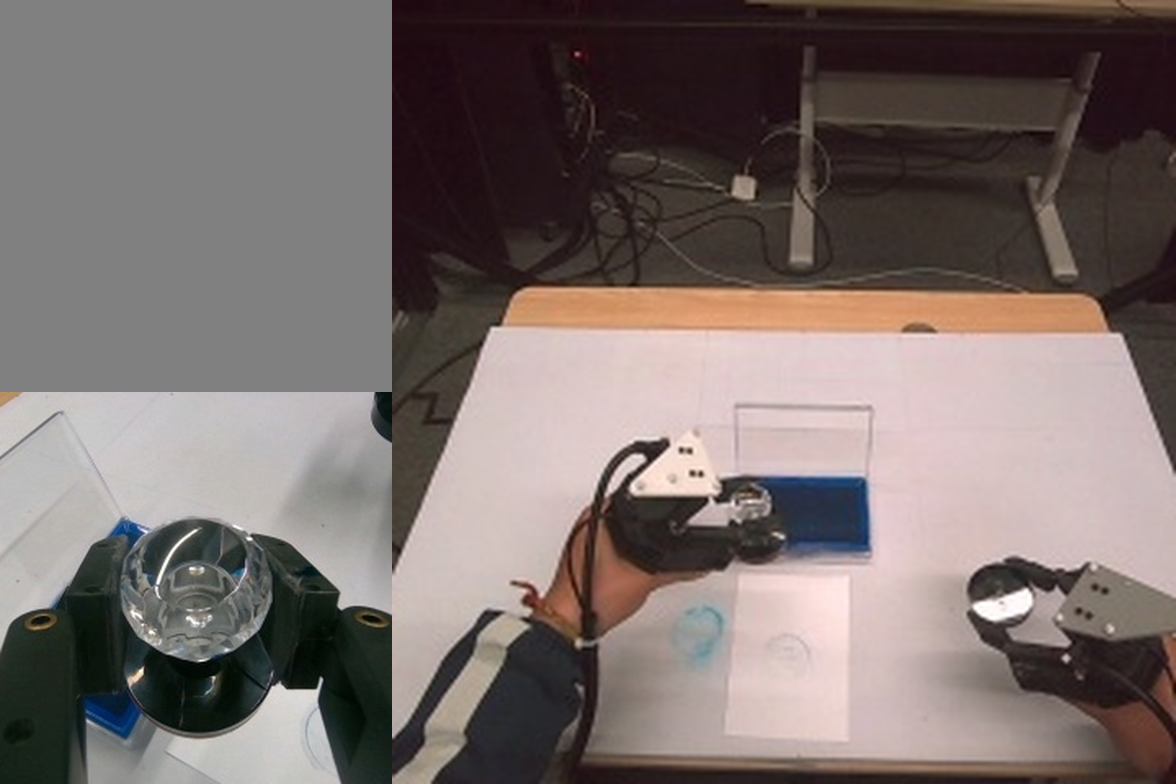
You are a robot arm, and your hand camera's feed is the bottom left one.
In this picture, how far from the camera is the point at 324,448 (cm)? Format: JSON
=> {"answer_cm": 34.5}
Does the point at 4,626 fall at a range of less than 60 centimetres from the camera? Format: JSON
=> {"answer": true}
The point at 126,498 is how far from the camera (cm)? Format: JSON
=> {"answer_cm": 30.0}
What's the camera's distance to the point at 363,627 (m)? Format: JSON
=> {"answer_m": 0.076}
